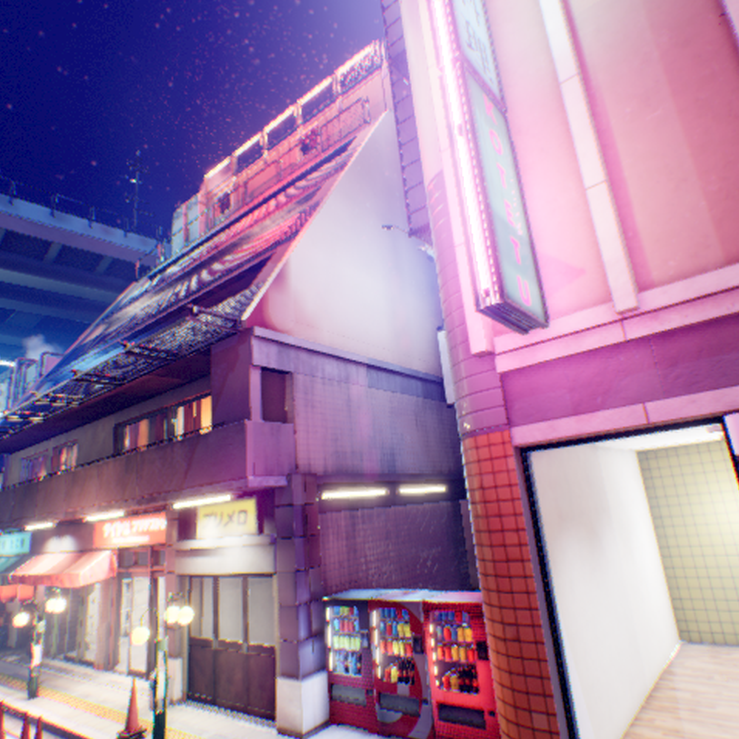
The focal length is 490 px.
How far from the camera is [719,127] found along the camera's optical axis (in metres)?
5.80

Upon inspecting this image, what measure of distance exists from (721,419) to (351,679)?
23.8 feet

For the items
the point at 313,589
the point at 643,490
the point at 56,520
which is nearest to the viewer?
the point at 313,589

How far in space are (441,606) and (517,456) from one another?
286 cm

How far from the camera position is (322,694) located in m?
8.95

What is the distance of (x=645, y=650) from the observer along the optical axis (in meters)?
9.40

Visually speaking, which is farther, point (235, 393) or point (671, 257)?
point (235, 393)

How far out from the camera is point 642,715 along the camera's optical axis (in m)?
7.95

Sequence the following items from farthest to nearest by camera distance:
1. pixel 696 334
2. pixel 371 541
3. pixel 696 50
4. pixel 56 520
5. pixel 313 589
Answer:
pixel 56 520
pixel 371 541
pixel 313 589
pixel 696 50
pixel 696 334

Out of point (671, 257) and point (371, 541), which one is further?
point (371, 541)

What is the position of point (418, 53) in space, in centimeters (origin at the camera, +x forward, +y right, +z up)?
(928, 94, 601)

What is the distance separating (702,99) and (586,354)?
344 centimetres

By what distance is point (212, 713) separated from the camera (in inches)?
397

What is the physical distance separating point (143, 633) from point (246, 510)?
2684 millimetres

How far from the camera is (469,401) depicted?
7451 millimetres

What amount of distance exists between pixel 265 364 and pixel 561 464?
5861 mm

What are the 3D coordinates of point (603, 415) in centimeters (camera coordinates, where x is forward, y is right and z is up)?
(620, 298, -58)

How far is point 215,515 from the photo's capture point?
11.1 m

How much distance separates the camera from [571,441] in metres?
6.61

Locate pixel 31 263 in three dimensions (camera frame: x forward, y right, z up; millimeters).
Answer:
(38656, -25797, 8146)

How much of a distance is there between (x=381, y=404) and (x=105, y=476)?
713 centimetres

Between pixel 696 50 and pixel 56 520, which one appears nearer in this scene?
pixel 696 50

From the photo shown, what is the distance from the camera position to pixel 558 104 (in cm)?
721
